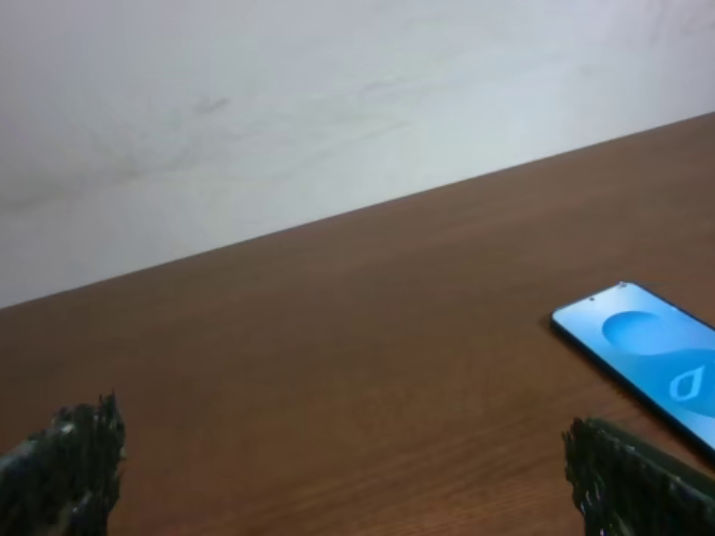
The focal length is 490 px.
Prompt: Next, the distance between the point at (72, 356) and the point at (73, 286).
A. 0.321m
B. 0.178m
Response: B

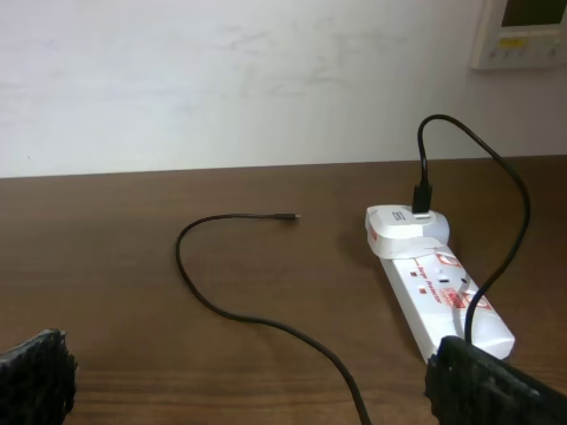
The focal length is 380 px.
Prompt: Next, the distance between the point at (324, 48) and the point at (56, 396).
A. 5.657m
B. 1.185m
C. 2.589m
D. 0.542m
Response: D

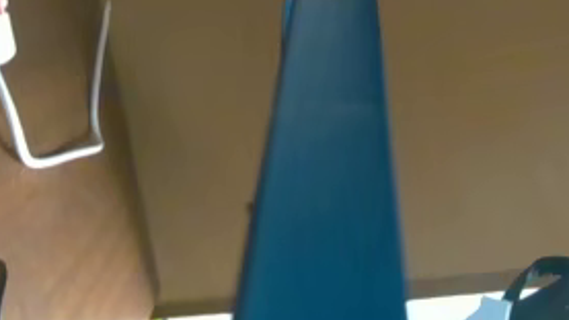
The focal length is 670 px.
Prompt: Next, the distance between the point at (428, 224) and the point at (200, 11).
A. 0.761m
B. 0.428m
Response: B

